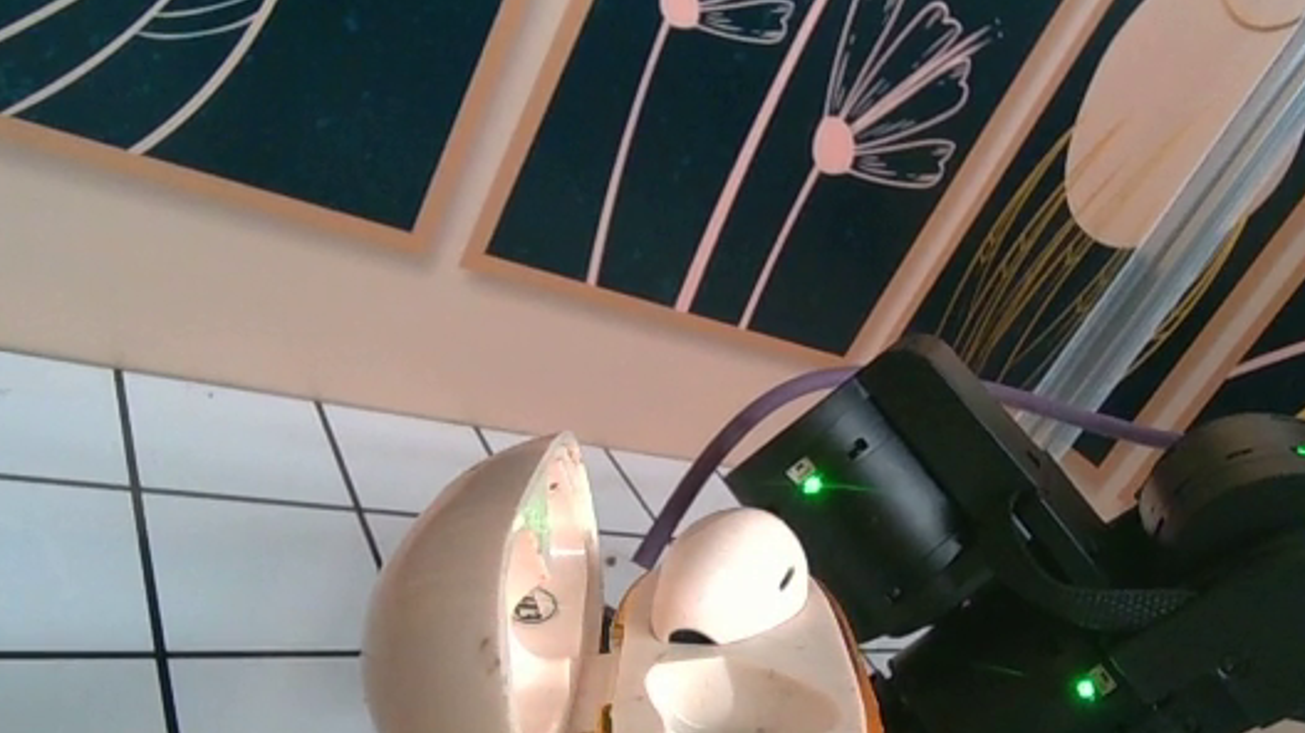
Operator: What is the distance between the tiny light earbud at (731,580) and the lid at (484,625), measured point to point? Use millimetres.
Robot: 29
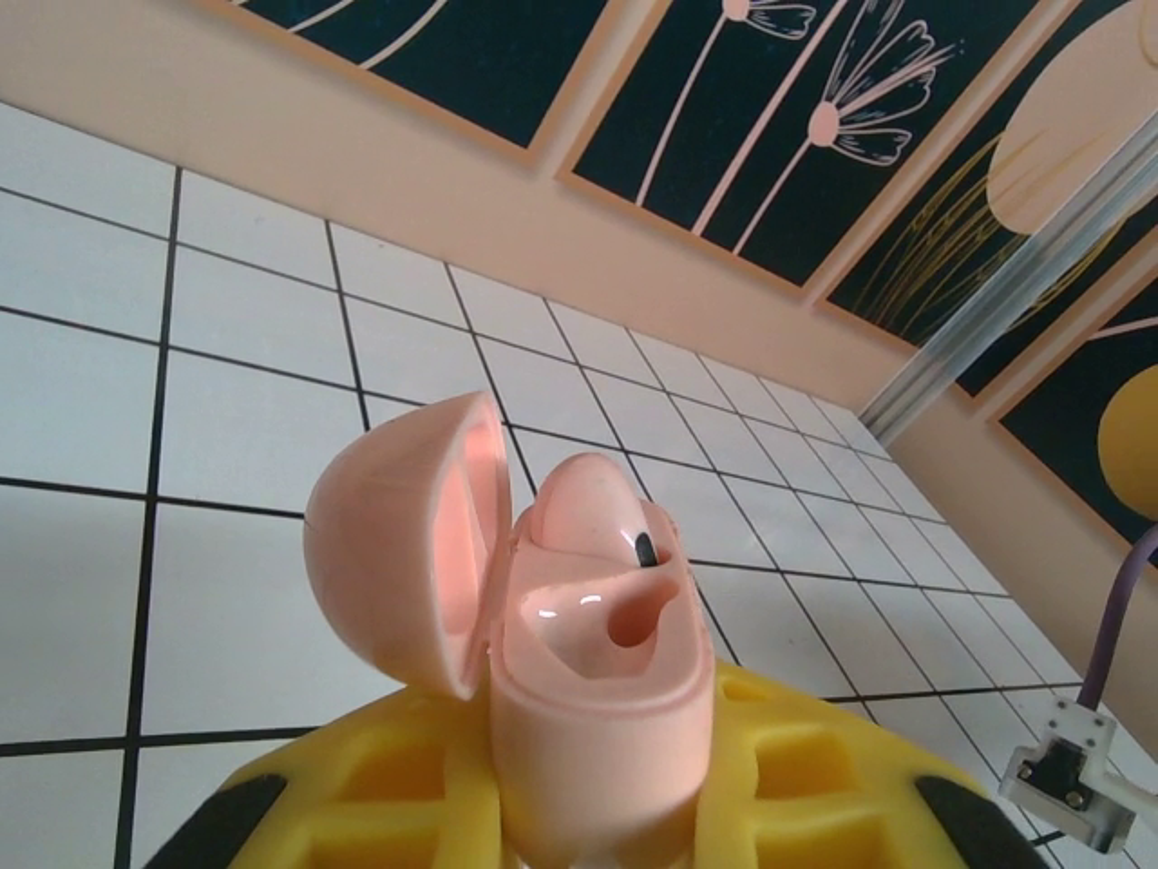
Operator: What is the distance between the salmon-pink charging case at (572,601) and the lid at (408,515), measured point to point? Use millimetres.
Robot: 21
